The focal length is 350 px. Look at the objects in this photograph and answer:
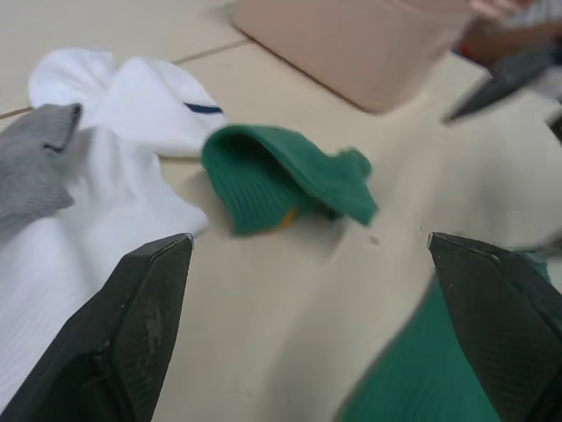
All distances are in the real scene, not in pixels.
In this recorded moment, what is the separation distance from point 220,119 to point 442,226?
18.8 cm

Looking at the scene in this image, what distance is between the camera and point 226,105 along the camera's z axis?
0.987 ft

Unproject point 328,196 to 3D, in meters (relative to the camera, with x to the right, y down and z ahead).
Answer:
(0.025, -0.007, 0.180)

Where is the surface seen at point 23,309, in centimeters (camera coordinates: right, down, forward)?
(-9.8, 3.8, 13.0)

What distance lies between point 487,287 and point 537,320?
0.01 m

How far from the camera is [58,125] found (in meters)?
0.16

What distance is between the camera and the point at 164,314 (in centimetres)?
7.7

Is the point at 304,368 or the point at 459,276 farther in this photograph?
the point at 304,368

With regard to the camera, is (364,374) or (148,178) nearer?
(364,374)

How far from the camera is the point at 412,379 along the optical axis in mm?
162

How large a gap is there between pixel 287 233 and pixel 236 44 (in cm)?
27.5

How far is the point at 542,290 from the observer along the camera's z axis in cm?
6.3

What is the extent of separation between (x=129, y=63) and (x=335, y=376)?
0.24m

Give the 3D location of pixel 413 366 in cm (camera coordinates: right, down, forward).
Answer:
(6.4, 7.6, 16.6)

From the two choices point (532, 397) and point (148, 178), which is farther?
point (148, 178)

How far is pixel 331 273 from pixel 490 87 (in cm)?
12.6

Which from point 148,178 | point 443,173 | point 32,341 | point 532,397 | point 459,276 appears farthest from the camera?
point 443,173

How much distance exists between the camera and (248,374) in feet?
0.50

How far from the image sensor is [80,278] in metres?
0.15

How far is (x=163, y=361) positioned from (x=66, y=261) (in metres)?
0.10

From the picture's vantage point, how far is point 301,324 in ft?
0.57

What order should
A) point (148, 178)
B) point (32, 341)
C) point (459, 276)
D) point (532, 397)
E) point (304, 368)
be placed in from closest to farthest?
1. point (532, 397)
2. point (459, 276)
3. point (32, 341)
4. point (304, 368)
5. point (148, 178)

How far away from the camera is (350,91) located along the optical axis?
33.5 cm
